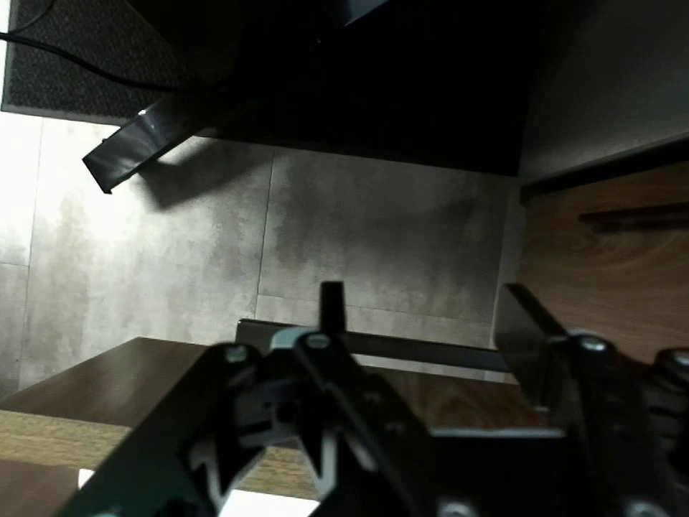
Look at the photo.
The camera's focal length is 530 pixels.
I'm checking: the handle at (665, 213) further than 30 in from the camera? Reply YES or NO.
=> NO
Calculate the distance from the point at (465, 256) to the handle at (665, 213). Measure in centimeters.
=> Just about 56 cm.
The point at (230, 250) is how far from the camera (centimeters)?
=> 102 cm or so.
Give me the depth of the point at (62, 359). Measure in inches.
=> Depth: 41 in.
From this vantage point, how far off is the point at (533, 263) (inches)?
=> About 33 in.
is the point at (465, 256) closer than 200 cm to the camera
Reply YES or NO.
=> YES
